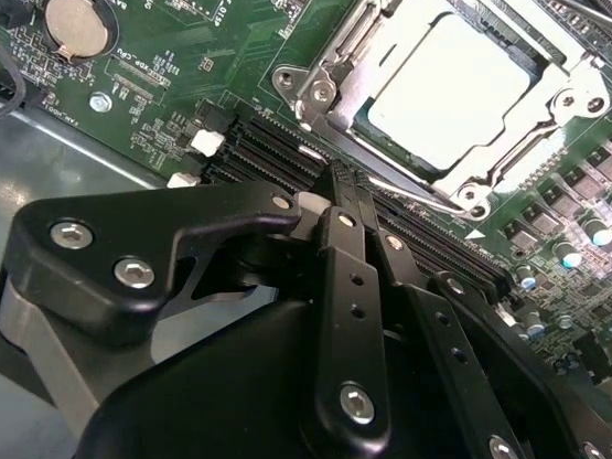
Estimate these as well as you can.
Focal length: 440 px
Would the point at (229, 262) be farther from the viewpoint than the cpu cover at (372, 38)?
Nope

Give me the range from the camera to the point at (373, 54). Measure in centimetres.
Somewhere near 13.8 centimetres.

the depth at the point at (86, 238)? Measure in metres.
The depth is 0.072 metres.

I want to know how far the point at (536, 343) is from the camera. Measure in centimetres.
About 22.4 centimetres.

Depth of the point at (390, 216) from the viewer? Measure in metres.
Estimated at 0.181 metres.

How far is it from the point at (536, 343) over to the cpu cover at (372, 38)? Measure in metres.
Looks like 0.178 metres.

